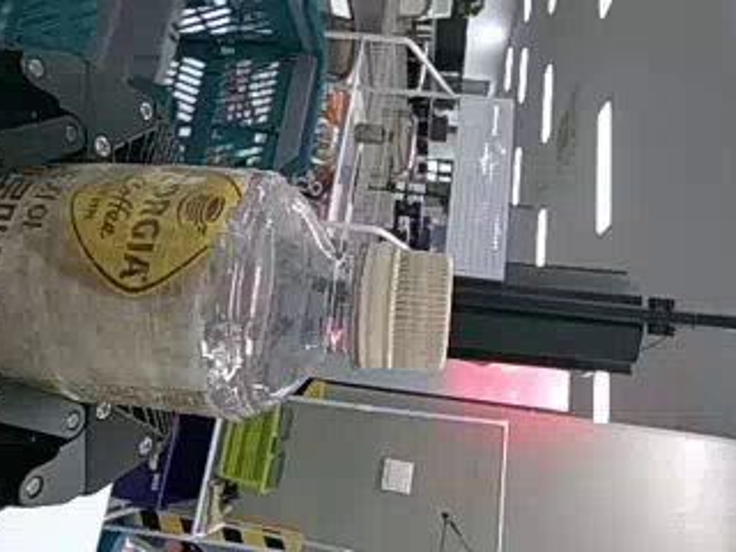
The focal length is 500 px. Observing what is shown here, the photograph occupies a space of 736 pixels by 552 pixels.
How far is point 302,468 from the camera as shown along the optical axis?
86.50 inches

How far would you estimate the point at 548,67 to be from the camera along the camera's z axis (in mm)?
7696

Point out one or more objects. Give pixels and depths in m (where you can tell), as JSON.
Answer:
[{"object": "clear bottle", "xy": [267, 288]}, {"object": "basket", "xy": [309, 93], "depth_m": 0.624}]

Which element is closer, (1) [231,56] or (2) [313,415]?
(1) [231,56]

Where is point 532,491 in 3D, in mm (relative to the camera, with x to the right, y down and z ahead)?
(685, 897, 2073)

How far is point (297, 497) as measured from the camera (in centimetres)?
216.2

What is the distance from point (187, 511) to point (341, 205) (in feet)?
4.84

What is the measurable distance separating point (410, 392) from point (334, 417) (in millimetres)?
361

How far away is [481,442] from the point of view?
7.072 ft

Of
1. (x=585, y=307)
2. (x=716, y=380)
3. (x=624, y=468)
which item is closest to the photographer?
(x=585, y=307)

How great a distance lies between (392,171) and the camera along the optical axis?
823.2cm

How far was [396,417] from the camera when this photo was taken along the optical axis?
87.51 inches

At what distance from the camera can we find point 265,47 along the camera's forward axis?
641mm

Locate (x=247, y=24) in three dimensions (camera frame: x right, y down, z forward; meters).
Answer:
(-0.148, -0.309, 0.608)

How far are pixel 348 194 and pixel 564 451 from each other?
1.41 meters

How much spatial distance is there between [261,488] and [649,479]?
5.164 ft

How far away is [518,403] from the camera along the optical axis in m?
2.23
